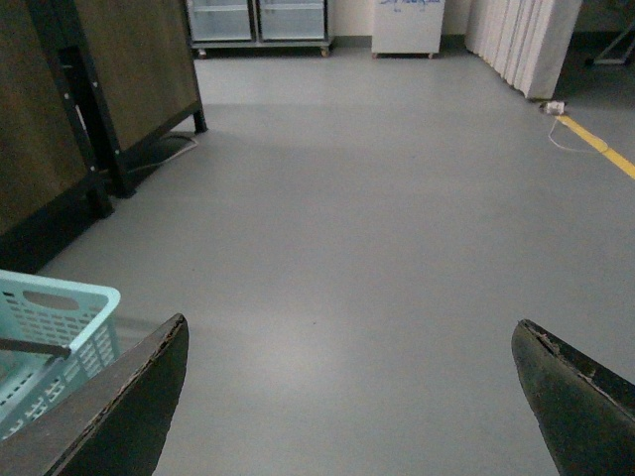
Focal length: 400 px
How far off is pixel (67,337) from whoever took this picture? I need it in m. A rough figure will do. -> 0.68
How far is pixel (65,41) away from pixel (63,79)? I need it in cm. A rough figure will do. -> 10
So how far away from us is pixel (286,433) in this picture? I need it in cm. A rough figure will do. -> 63
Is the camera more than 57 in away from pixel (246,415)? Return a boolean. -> False
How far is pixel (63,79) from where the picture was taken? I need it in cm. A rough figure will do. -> 103
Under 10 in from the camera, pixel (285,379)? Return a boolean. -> False
